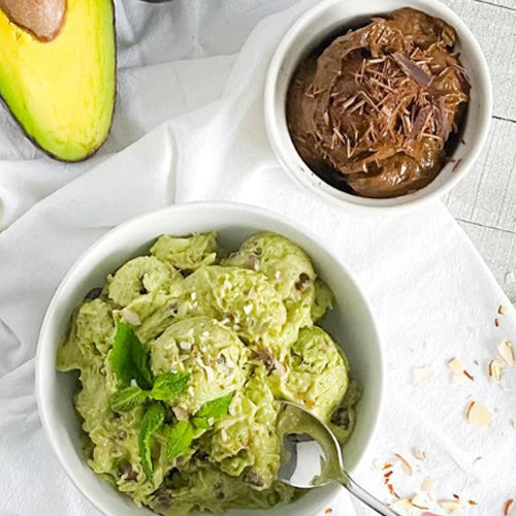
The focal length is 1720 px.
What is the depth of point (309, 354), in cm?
74.1
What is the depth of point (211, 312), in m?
0.732
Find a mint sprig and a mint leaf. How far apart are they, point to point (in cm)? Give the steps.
Mint sprig: pixel (157, 392), depth ≈ 70.5 cm
Mint leaf: pixel (148, 432), depth ≈ 71.1 cm
Offset across the image ≈ 1.8 cm
Depth offset = 71.1 − 70.5 = 0.6 cm
Straight-line distance = √(offset across the image² + depth offset²) = √(1.8² + 0.6²) = 1.9 cm
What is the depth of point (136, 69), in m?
0.847
